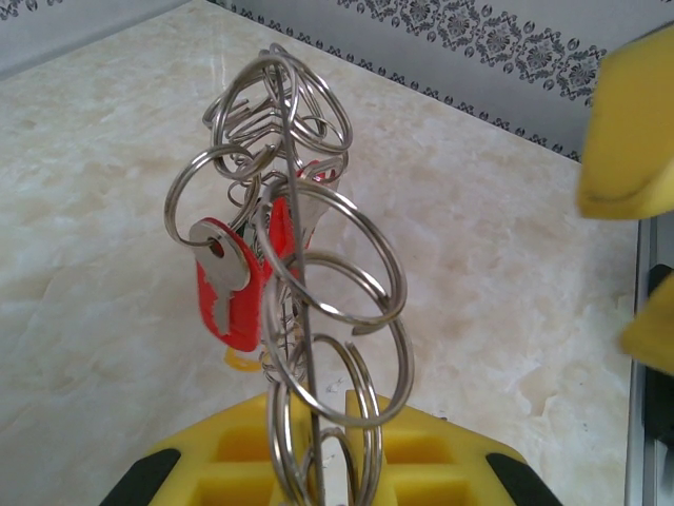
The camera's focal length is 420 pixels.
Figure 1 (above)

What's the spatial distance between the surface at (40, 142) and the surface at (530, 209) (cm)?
52.5
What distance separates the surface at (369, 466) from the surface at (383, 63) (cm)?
70.1
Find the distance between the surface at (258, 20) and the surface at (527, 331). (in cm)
67.6
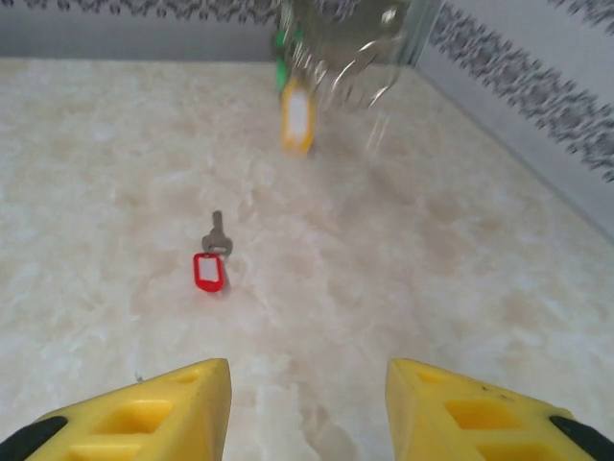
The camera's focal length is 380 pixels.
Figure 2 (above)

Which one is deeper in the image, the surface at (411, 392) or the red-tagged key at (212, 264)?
red-tagged key at (212, 264)
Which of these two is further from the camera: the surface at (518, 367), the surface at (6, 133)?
surface at (6, 133)
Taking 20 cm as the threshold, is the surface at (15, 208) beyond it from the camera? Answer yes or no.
Yes
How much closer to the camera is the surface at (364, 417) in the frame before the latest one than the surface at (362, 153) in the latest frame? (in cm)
39.8
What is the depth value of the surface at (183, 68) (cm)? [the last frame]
51.9
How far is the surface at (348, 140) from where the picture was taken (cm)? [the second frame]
48.2
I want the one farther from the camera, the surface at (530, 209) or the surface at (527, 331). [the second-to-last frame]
surface at (530, 209)
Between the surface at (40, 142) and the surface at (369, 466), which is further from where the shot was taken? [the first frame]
surface at (40, 142)
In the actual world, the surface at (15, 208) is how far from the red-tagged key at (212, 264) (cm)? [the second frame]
16.8
